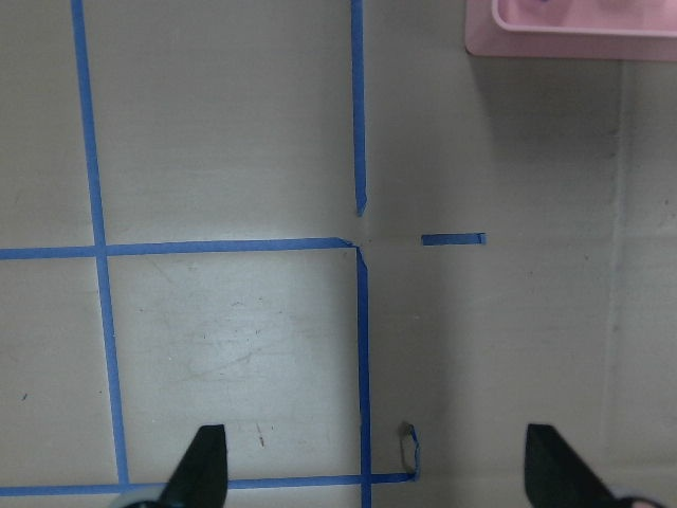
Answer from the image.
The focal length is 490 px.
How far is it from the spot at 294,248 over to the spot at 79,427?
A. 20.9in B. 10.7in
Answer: B
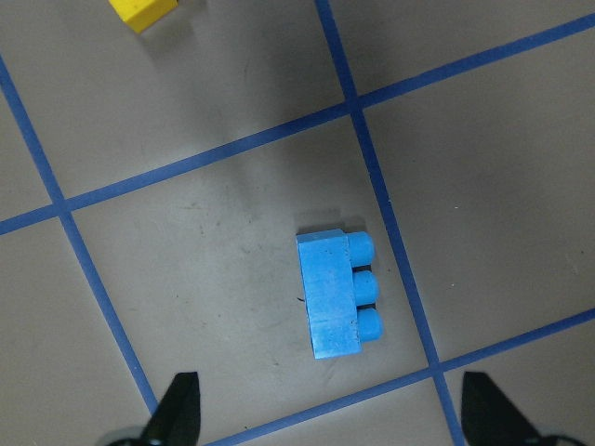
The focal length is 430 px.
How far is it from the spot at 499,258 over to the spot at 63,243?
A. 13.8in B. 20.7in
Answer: A
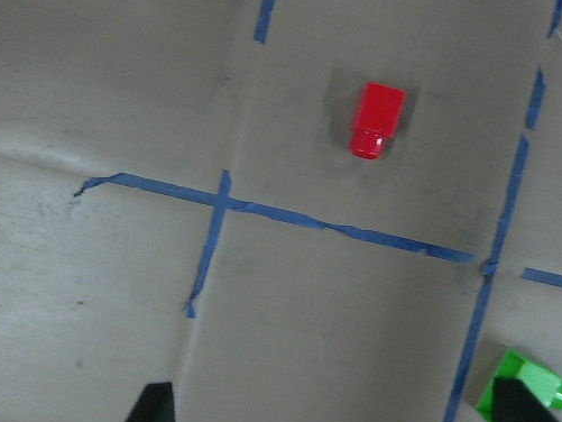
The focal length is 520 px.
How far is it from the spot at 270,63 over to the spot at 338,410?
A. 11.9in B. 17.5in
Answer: A
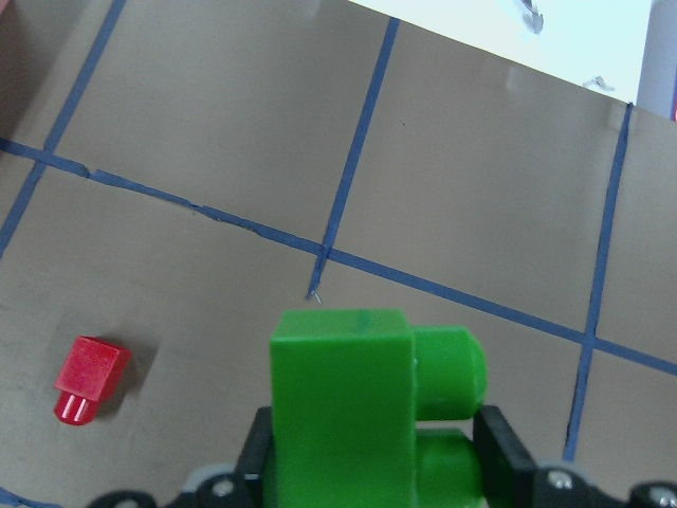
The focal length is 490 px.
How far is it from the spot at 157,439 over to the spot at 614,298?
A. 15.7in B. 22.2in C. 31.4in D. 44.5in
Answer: A
